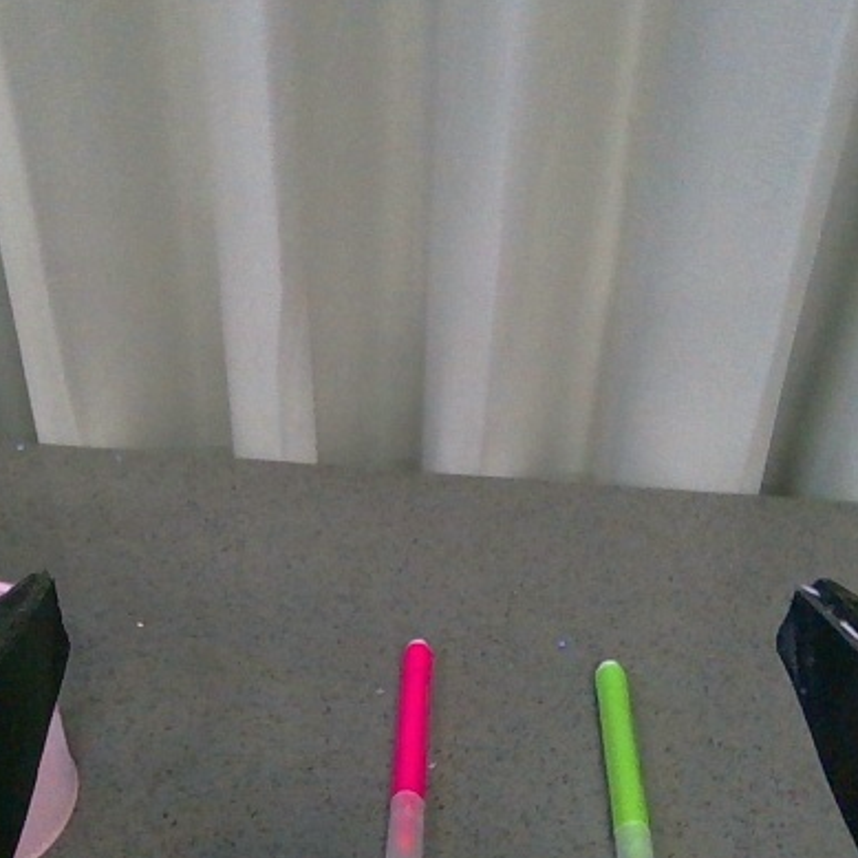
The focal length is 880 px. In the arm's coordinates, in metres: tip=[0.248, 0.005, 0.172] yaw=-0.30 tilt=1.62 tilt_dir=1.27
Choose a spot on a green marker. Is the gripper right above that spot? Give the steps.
Green marker: pixel (625, 781)
Where the gripper would land: below the image
Gap right in the image ≈ 0.113 m
Gap up in the image ≈ 0.197 m
Image right, in the arm's axes = (cos(yaw), sin(yaw)) = (cos(-0.30), sin(-0.30)) = (0.955, -0.296)
Image up, in the arm's axes = (-sin(yaw), cos(yaw)) = (0.296, 0.955)
Move = gap right × image right + gap up × image up = 0.113 × (0.955, -0.296) + 0.197 × (0.296, 0.955) = (0.166, 0.155) m
New position = tip + move = (0.248, 0.005) + (0.166, 0.155) = (0.414, 0.160) m
Length of the move = √(0.166² + 0.155²) = 0.227 m
Lined up (within 0.02 m)? 0.227 ≥ 0.02, so no
